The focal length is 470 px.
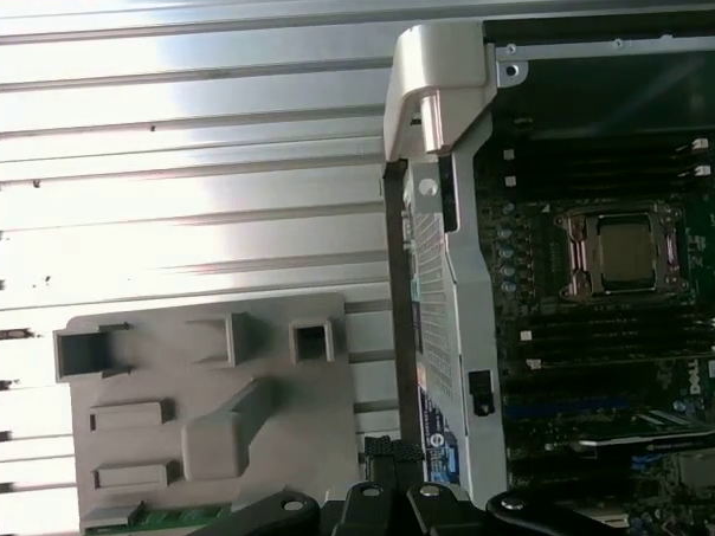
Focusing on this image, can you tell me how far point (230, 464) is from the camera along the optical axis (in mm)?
224

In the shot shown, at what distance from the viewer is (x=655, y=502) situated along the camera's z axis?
13.74 inches

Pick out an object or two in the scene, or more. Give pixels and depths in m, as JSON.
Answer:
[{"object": "grey holder", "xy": [211, 380], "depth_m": 0.362}]

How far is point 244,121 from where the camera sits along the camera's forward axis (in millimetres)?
383

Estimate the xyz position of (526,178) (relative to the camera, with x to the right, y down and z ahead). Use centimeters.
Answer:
(13.1, -6.9, 36.2)

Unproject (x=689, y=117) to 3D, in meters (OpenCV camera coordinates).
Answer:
(0.244, -0.110, 0.340)

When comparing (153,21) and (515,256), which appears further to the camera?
(153,21)

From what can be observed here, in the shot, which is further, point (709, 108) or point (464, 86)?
point (709, 108)

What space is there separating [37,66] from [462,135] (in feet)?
1.197

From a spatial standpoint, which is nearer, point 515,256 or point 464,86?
point 464,86

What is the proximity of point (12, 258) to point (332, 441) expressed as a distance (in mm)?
295

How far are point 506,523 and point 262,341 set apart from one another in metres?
0.285

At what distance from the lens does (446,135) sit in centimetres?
21.5

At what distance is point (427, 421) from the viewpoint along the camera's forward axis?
0.351 m

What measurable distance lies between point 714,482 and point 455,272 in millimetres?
307

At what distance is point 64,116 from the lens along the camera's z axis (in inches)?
15.06

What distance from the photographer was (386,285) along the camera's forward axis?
376 millimetres

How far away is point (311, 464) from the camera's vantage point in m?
0.360
